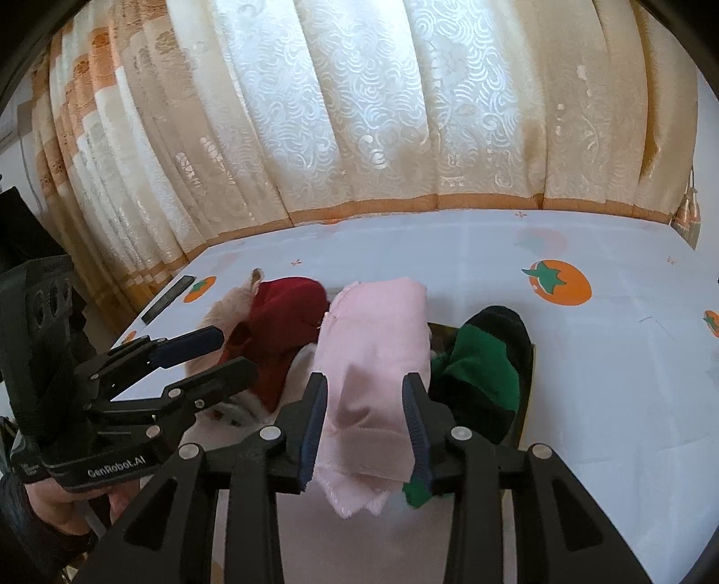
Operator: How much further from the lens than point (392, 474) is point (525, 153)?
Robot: 8.2 inches
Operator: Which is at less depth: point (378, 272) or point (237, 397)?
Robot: Point (237, 397)
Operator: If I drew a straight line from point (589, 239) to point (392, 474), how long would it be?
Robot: 15.8 inches
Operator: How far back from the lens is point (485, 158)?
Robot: 14.1 inches
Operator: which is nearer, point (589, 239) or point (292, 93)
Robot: Point (589, 239)
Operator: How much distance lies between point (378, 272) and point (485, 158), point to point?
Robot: 10.1 inches
